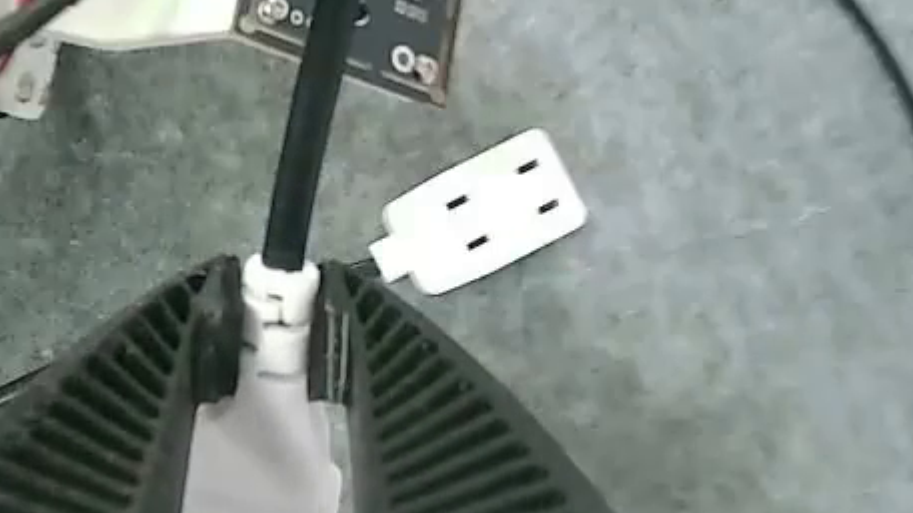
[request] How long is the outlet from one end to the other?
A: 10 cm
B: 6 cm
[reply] B
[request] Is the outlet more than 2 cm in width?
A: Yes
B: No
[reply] A
